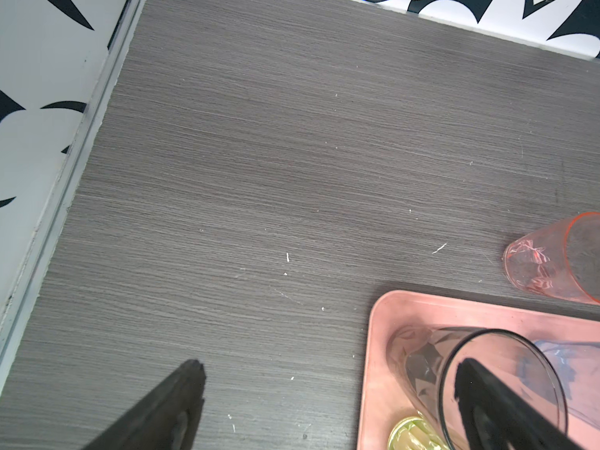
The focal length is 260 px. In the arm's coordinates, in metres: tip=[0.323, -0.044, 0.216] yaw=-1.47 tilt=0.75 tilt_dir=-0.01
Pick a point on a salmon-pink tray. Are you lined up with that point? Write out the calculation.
Salmon-pink tray: pixel (401, 308)
Going straight down, the gripper lands at: (305, 329)
Offset right in the picture ≈ 0.110 m
Offset up in the picture ≈ 0.020 m
Picture right, in the arm's axes = (cos(yaw), sin(yaw)) = (cos(-1.47), sin(-1.47)) = (0.101, -0.995)
Picture up, in the arm's axes = (-sin(yaw), cos(yaw)) = (0.995, 0.101)
Move = offset right · picture right + offset up · picture up = 0.110 · (0.101, -0.995) + 0.020 · (0.995, 0.101) = (0.031, -0.107) m
Target = tip + move = (0.323, -0.044) + (0.031, -0.107) = (0.354, -0.151) m
Length of the move = √(0.031² + (-0.107)²) = 0.111 m
Lined up (within 0.02 m)? 0.111 ≥ 0.02, so no
